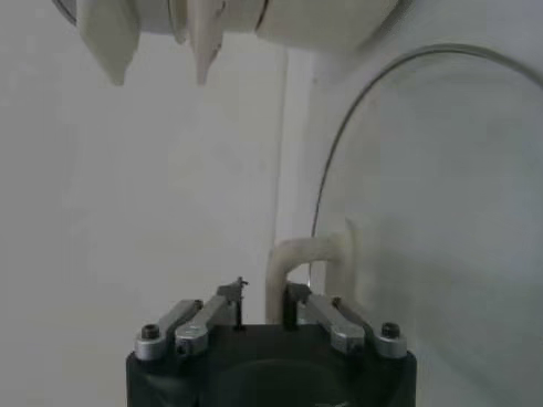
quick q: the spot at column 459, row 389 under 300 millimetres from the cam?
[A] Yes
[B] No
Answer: [A]
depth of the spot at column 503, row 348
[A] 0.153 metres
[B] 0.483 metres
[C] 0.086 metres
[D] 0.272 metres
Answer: [A]
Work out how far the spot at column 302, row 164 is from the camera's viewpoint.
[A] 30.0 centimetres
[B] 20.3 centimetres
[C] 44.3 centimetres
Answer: [C]
